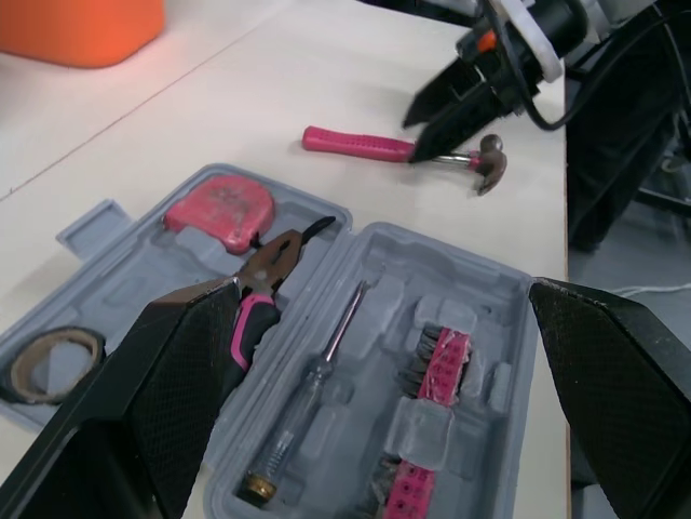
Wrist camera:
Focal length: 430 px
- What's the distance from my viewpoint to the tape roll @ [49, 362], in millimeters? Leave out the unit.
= 211
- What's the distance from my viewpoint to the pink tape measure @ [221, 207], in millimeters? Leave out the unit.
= 284
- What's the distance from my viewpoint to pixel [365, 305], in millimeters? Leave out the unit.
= 249
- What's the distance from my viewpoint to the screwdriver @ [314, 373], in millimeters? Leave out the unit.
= 219
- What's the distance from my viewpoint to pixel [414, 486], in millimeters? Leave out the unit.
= 184
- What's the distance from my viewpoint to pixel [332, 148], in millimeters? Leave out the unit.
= 366
